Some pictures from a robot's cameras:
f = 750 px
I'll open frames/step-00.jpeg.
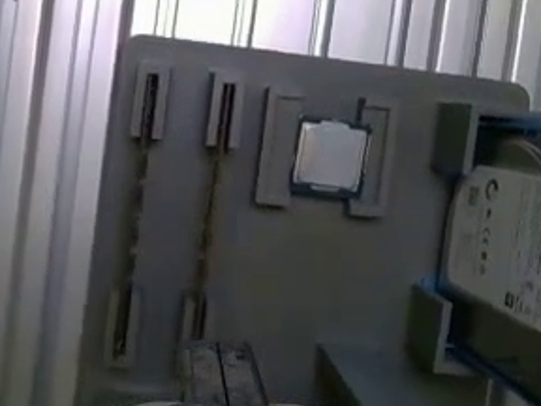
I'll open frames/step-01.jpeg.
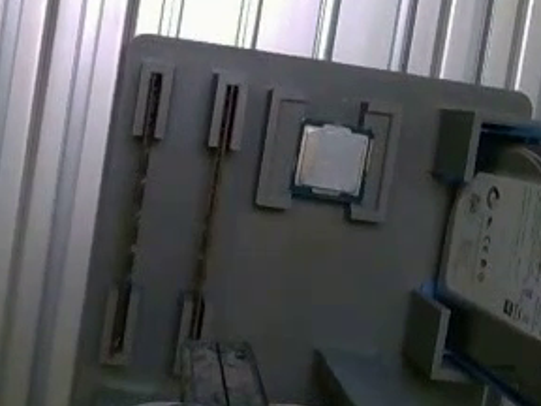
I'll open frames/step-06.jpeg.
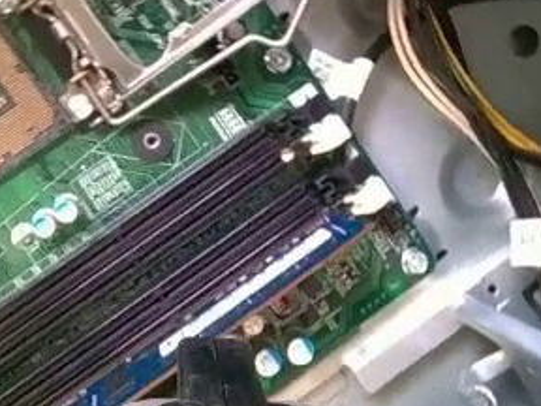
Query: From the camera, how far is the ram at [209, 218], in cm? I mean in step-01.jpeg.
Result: 36.8
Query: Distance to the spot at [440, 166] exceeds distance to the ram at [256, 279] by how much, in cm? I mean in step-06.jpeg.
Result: 4.1
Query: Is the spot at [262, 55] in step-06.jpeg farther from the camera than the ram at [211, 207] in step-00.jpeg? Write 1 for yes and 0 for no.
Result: 0
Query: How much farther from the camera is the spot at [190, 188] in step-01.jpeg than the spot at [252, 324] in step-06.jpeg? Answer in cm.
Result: 15.8
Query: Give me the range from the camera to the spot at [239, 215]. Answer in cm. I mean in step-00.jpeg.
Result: 37.5
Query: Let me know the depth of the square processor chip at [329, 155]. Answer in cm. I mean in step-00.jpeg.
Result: 36.7
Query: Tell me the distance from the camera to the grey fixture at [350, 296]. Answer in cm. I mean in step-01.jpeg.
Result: 39.1
